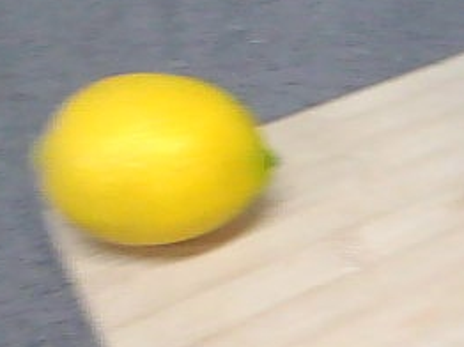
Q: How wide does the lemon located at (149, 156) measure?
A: About 8.0cm.
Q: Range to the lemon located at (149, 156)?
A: The camera is 31.1cm from the lemon located at (149, 156).
